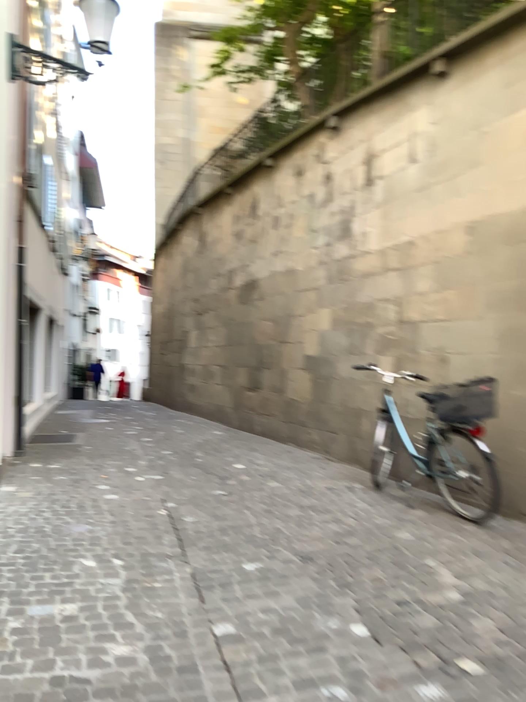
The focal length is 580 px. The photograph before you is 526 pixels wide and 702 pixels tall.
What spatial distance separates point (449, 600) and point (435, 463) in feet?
5.58

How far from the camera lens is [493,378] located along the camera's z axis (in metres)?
4.57

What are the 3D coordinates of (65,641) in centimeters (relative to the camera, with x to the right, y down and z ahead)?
(-85, 129, 251)

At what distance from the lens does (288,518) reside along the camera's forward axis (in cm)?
444

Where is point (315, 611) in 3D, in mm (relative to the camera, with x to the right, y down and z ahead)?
(264, 1330, 2889)

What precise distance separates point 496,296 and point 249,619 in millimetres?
3112

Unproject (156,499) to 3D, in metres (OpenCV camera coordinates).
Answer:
(-0.90, 1.32, 4.93)

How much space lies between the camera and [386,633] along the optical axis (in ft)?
8.71

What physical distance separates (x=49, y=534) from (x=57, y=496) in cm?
94

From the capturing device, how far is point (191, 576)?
3350mm

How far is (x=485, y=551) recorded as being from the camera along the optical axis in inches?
146

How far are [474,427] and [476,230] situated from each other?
1.66m

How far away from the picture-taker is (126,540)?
12.8 feet

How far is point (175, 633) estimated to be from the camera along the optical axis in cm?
266

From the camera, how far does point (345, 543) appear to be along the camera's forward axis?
388cm

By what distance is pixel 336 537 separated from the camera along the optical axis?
3.99 m
